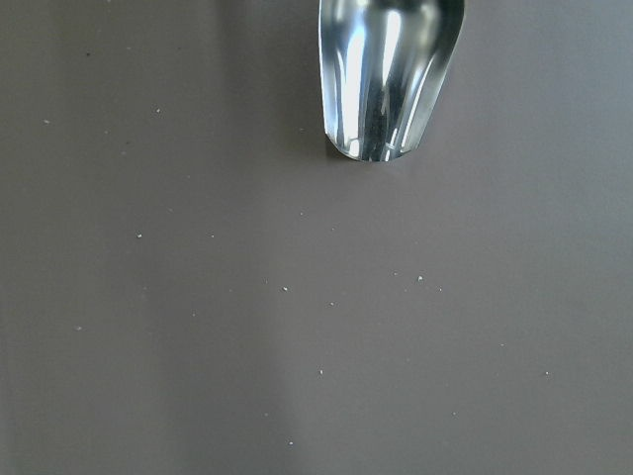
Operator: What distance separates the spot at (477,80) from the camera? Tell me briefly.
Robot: The camera sees the spot at (477,80) at a depth of 340 millimeters.
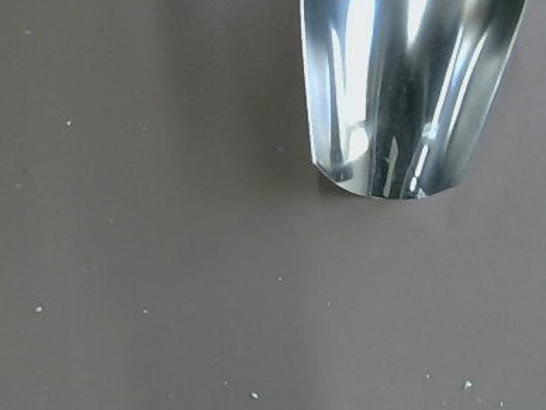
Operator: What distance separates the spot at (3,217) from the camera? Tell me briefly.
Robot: The camera sees the spot at (3,217) at a depth of 339 millimeters.
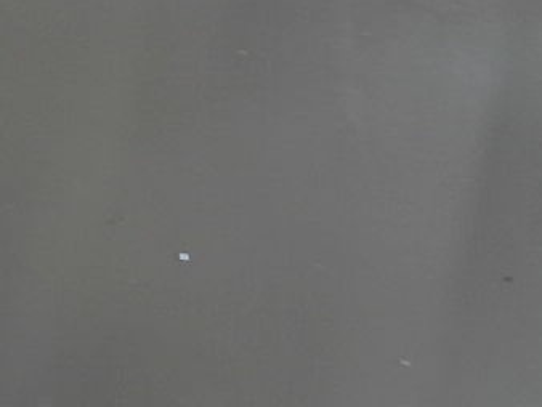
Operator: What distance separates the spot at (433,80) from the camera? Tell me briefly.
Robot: The camera sees the spot at (433,80) at a depth of 356 millimeters.
